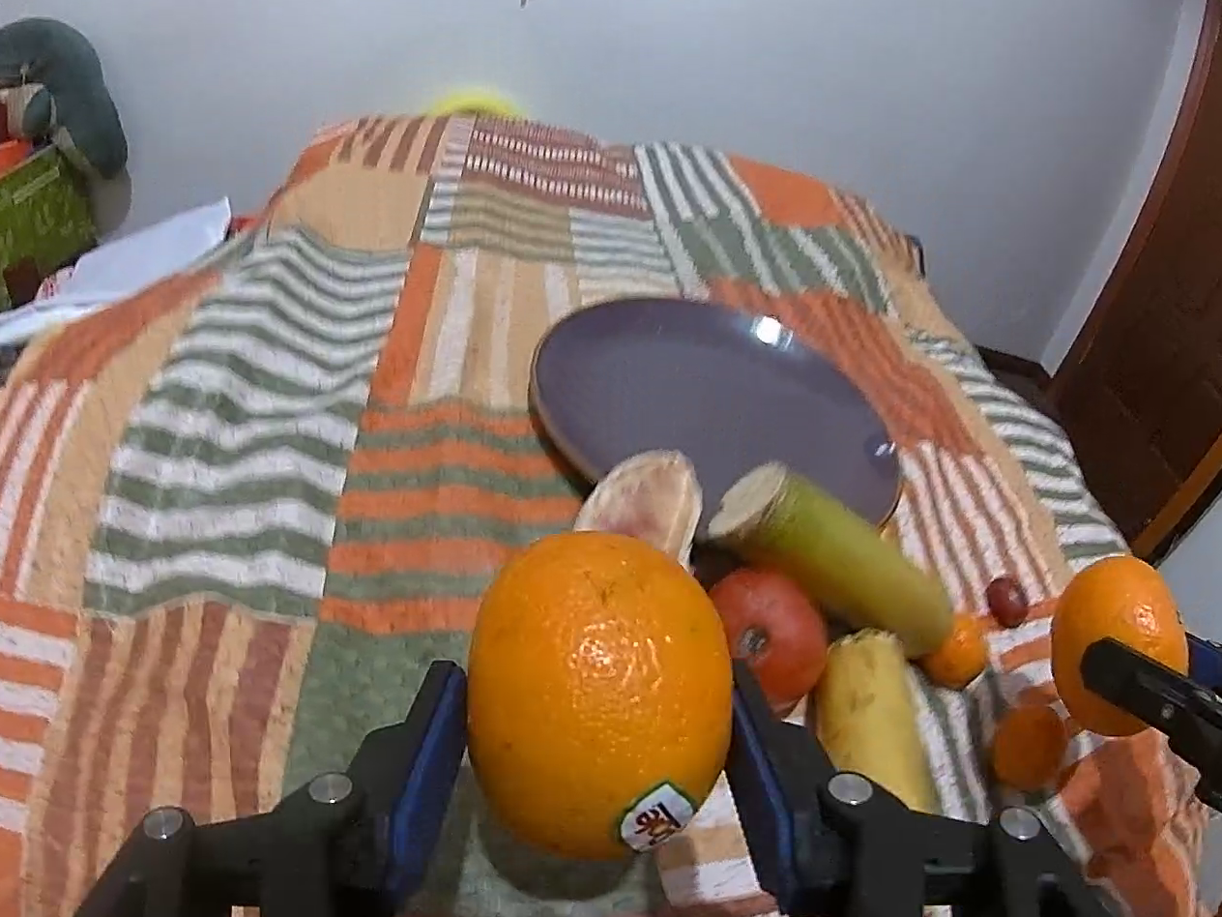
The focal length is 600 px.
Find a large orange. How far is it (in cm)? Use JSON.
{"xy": [599, 692], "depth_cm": 9.2}
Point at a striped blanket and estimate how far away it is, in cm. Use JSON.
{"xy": [253, 440], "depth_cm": 22.8}
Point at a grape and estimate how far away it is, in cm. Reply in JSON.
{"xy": [1004, 597], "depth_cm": 25.3}
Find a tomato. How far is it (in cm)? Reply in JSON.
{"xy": [771, 626], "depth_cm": 17.8}
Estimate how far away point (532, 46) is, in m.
0.956
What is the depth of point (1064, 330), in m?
1.623
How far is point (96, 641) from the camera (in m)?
0.170
